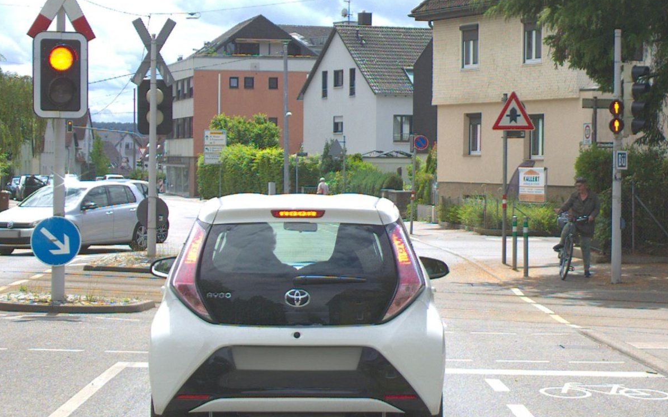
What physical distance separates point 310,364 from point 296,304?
0.33 meters

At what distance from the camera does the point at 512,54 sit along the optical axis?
60177 mm

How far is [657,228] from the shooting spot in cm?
3578

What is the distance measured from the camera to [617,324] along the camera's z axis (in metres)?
24.1

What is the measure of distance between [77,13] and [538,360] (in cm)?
797

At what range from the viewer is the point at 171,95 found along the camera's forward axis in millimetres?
35501

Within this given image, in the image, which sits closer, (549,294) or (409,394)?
(409,394)

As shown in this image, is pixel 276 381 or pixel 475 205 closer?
pixel 276 381

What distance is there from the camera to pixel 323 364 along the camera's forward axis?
1028 centimetres

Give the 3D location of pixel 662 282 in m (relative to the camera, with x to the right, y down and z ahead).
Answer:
(5.26, 1.19, 30.87)

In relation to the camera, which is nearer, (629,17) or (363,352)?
(363,352)

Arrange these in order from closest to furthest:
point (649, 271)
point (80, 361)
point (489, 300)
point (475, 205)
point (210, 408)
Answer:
point (210, 408)
point (80, 361)
point (489, 300)
point (649, 271)
point (475, 205)

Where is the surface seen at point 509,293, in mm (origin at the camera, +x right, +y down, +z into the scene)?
(2686, 1294, 29546)

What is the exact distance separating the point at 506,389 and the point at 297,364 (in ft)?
16.3

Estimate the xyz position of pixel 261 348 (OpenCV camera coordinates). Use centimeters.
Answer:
(-38, 74, 1018)

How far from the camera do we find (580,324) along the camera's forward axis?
23861 millimetres

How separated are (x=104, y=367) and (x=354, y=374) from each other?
6.42 m

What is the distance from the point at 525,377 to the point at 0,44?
65000 mm

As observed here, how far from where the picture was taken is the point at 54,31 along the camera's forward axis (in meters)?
22.9

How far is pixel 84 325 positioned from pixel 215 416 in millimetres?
10924

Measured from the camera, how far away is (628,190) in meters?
34.6

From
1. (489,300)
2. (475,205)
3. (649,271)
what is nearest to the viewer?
(489,300)

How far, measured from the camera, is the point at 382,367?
1009cm
